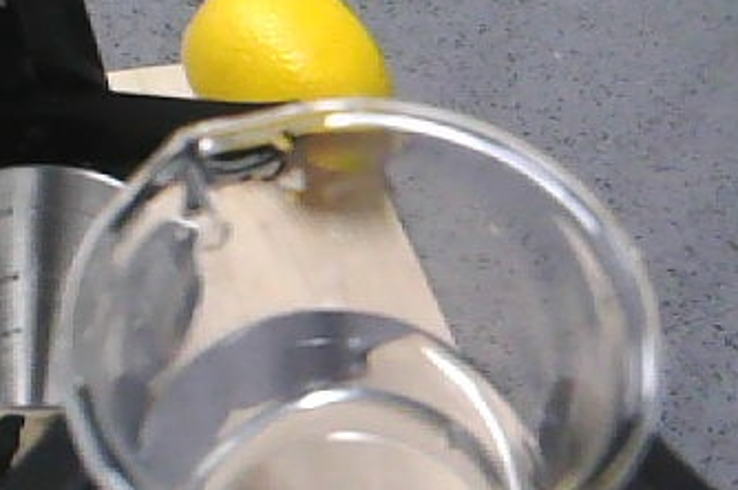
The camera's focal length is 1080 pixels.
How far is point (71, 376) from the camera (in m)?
0.086
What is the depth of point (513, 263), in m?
0.120
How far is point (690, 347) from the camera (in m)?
0.428
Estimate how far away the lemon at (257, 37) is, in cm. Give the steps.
Physical size: about 6.8 cm
Opposite edges: (184, 37), (372, 37)
Size in pixels = 372 - 184 = 188 px
Depth = focal length * physical size / size in pixels = 1080 * 6.8 / 188 = 39.1 cm
